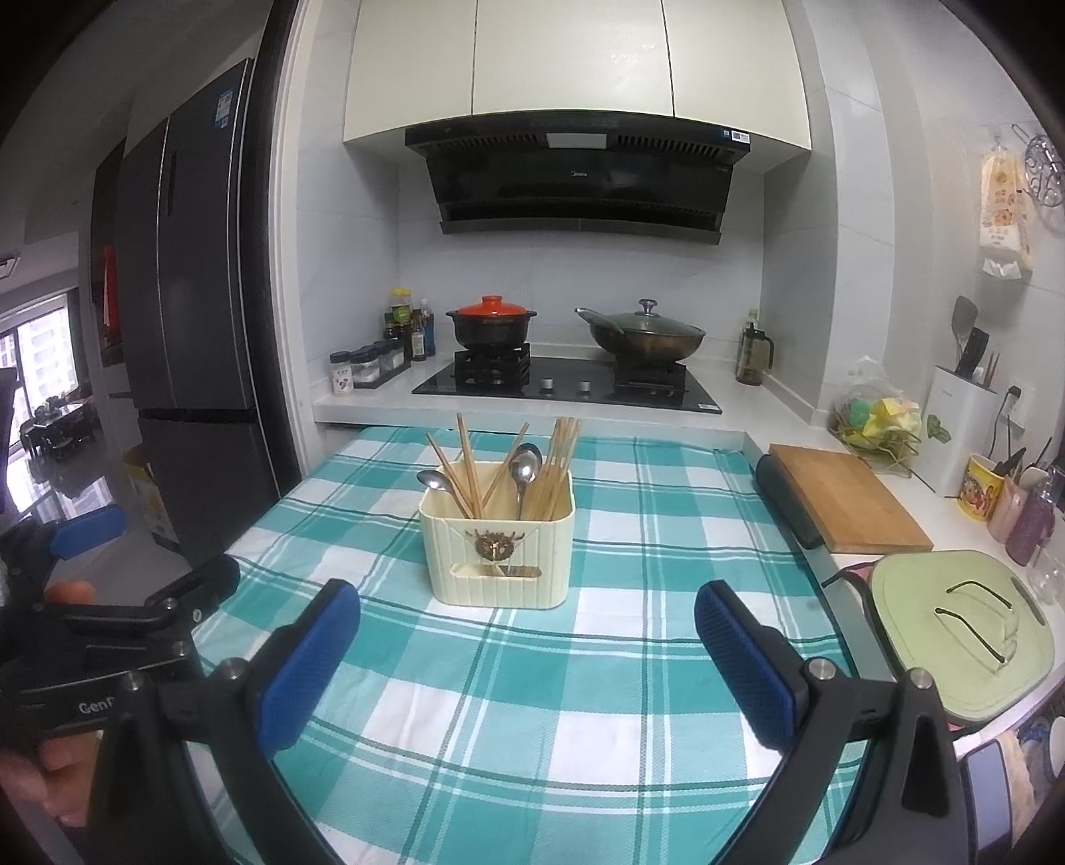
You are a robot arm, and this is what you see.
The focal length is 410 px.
the red-lidded pot at (497, 325) is the destination; in depth from the camera, the ribbed cream utensil holder at (534, 553) goes farther
The way the ribbed cream utensil holder at (534, 553) must go, vertically in the frame, to land at the red-lidded pot at (497, 325) is up.
